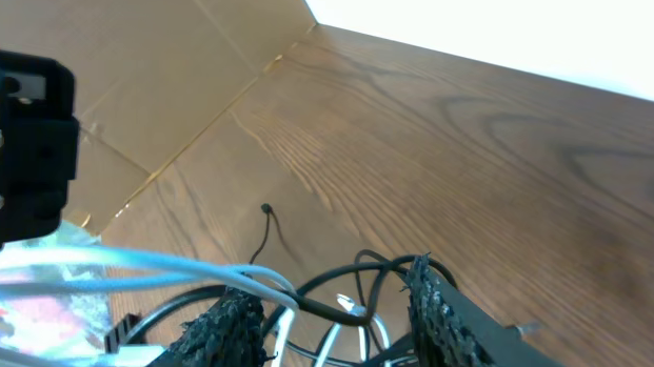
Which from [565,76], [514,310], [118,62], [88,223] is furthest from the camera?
[88,223]

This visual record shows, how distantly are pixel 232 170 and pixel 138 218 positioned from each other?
0.937 ft

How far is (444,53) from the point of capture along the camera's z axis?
617mm

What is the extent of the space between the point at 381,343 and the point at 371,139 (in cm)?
32.2

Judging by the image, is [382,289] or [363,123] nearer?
[382,289]

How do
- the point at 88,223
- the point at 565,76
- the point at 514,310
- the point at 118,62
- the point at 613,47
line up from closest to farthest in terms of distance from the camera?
the point at 514,310, the point at 613,47, the point at 565,76, the point at 118,62, the point at 88,223

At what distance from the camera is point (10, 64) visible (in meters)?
0.119

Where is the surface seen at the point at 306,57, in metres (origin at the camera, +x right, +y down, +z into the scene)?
(-0.050, -0.316, 0.849)

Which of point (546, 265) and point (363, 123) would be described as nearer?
point (546, 265)

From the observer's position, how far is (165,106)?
820 mm

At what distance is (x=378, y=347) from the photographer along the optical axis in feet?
1.272

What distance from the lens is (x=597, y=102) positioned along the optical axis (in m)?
0.431

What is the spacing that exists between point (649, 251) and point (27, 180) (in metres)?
0.470

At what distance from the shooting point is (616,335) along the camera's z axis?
30.7 cm

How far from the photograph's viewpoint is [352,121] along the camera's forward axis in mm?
634

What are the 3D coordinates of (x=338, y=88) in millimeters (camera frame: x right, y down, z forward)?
(24, -197, 711)

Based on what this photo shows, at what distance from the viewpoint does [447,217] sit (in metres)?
0.443

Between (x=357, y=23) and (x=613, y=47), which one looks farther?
(x=357, y=23)

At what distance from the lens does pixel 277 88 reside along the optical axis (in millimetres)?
833

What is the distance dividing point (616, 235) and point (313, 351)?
359mm

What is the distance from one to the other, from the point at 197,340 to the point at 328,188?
0.507m

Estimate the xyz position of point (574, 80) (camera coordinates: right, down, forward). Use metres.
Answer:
(0.333, -0.139, 0.460)

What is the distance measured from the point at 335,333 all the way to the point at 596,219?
31.9 cm
